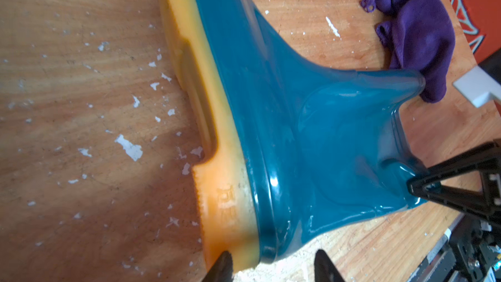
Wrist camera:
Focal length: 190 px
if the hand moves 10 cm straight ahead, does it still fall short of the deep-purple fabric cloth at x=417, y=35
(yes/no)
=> Yes.
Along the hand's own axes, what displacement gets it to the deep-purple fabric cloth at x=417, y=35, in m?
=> 0.194 m to the right / 0.108 m up / 0.221 m forward.
